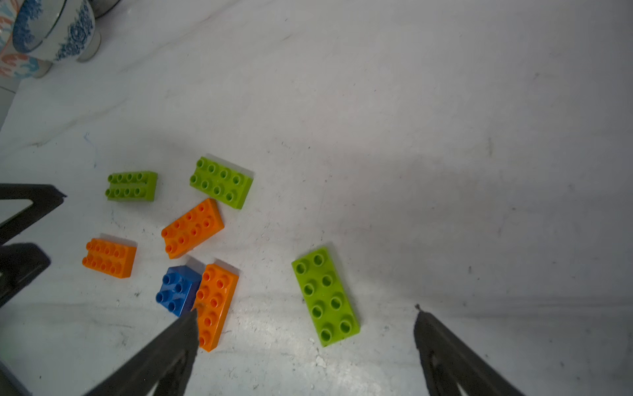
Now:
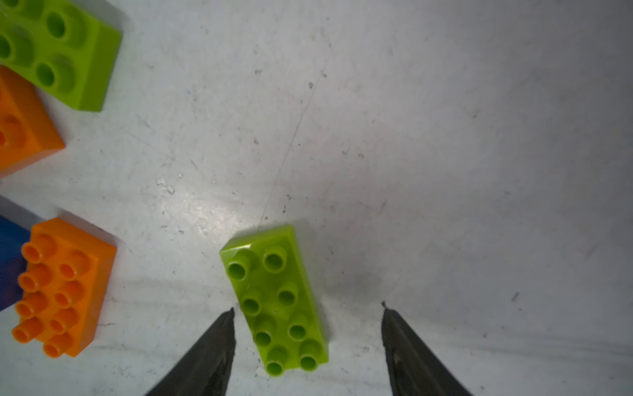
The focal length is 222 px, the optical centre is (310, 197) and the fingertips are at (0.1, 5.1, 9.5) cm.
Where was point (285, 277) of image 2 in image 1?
[324, 268]
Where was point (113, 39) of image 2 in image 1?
[250, 181]
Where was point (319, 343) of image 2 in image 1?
[351, 316]
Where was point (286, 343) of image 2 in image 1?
[330, 317]
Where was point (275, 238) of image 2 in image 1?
[317, 250]
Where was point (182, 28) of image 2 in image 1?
[274, 172]
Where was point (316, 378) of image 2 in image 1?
[359, 362]
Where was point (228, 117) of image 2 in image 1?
[293, 200]
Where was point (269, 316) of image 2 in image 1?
[319, 301]
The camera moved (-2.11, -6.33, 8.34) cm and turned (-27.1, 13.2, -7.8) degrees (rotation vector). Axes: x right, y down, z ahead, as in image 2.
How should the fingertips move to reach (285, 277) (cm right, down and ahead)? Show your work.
In image 1: (324, 268)
Lens distortion: small
With the camera's turn undone = (324, 268) rotated by (27.1, -13.2, 7.8) degrees = (270, 158)
Disparity in y = 158 − 277 = -119 px
Pixels from centre = 158 − 197 = -39 px
Depth = (focal length × move down − pixels from centre × move ahead) / disparity = (222 × (-6.33) − (-39) × 8.34) / (-119) = (-1405.26 − (-325.26)) / (-119) = -1080 / (-119) = 9.1 cm
Right of the camera ≈ -1.1 cm
Down from the camera ≈ 3.0 cm
From the fingertips = (right, down, depth) − fingertips = (-1.1, 3.0, 9.1) − (0.1, 5.1, 9.5) = (-1.2, -2.1, -0.4) cm
Would the fingertips close on that exact spot? no
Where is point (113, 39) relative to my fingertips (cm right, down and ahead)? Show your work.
In image 1: (250, 181)
Lens distortion: small
With the camera's turn undone = (250, 181) rotated by (27.1, -13.2, 7.8) degrees = (184, 38)
Disparity in x = 184 − 113 = 71 px
Pixels from centre = 184 − 310 = -126 px
Depth = (focal length × move right − pixels from centre × move ahead) / disparity = (222 × (-2.11) − (-126) × 8.34) / 71 = (-468.42 − (-1050.84)) / 71 = 582.42 / 71 = 8.2 cm
Right of the camera ≈ -7.3 cm
Down from the camera ≈ -5.5 cm
From the fingertips = (right, down, depth) − fingertips = (-7.3, -5.5, 8.2) − (0.1, 5.1, 9.5) = (-7.4, -10.6, -1.3) cm
Would the fingertips close on that exact spot? no
